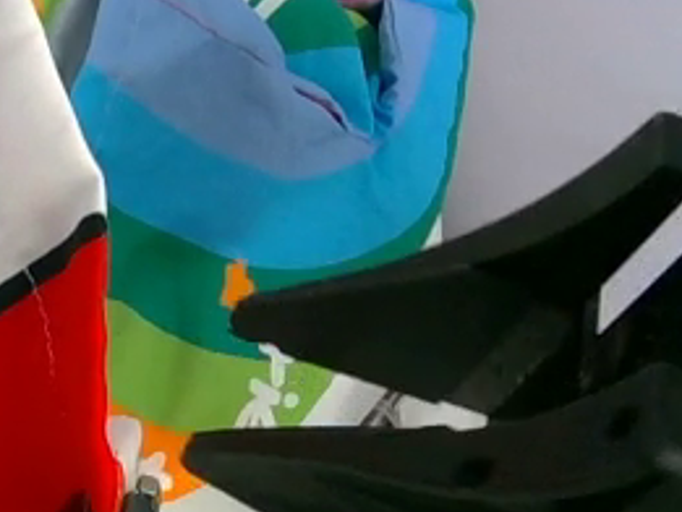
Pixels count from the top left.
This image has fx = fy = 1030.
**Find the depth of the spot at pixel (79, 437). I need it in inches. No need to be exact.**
6

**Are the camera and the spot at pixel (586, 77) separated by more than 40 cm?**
yes

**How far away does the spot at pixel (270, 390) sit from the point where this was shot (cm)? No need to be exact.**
42

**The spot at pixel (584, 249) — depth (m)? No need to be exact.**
0.24

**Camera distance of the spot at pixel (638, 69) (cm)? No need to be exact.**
74

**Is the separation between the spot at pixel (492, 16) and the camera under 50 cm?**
no

